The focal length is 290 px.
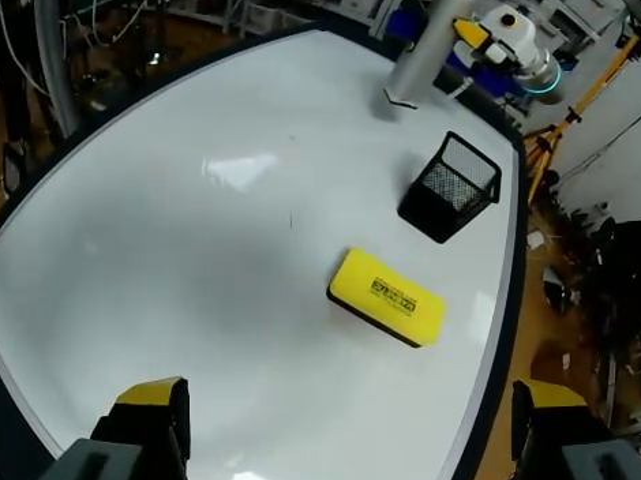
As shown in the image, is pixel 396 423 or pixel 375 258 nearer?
pixel 396 423

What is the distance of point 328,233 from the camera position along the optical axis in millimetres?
296

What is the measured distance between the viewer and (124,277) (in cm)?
22.2

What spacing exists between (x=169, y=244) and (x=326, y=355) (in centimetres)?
17.8

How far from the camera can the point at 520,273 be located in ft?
1.13

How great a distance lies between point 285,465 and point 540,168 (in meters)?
1.95

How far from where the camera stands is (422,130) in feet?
1.48

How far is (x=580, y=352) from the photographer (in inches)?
49.45

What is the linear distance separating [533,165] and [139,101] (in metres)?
1.94

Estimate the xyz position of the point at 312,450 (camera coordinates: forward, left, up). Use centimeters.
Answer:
(18.8, 1.1, -17.0)

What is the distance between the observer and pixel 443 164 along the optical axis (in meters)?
0.25

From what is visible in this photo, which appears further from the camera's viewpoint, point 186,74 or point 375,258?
point 186,74

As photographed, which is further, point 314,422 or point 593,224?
point 593,224

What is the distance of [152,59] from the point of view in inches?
65.88

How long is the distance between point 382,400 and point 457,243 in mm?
217

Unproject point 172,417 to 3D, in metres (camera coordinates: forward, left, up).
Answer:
(0.066, 0.046, -0.052)

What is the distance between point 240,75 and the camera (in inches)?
16.22
